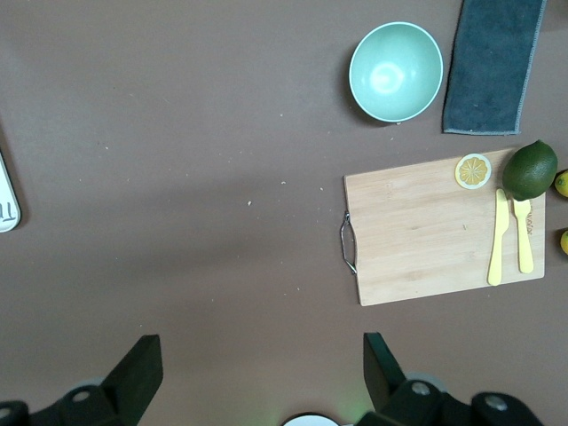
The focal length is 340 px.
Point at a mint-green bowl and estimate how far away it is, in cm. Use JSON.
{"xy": [397, 66], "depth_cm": 52.1}
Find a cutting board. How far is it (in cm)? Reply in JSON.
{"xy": [422, 228], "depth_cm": 57.9}
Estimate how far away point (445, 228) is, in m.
0.580
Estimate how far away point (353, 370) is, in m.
0.658
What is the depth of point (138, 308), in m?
0.624
